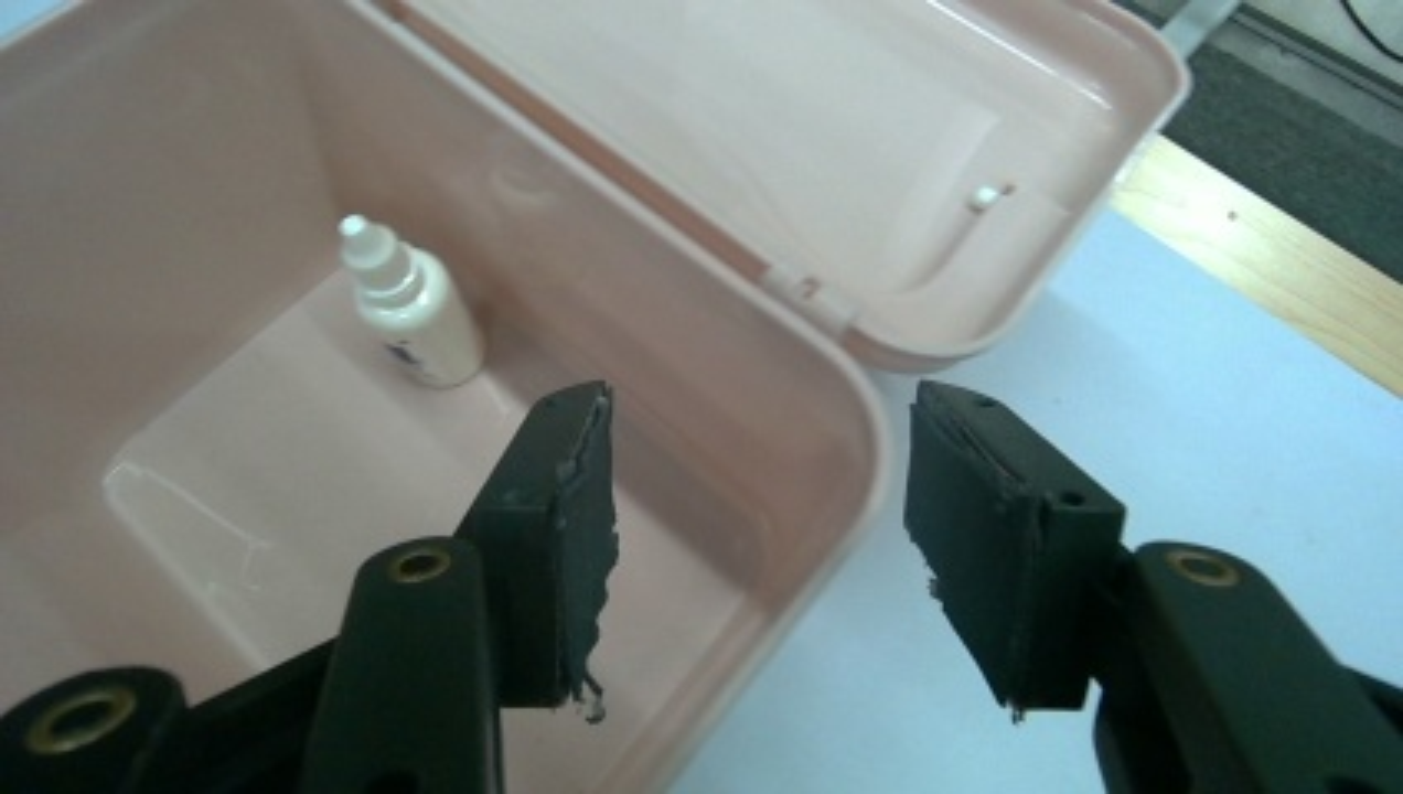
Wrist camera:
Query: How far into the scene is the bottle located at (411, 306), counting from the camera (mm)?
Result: Depth: 221 mm.
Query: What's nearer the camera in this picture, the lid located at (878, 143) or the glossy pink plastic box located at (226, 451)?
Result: The lid is closer to the camera.
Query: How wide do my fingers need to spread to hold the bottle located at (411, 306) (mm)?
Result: Just about 30 mm.
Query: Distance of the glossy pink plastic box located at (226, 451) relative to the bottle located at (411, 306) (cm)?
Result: That's roughly 10.0 cm.
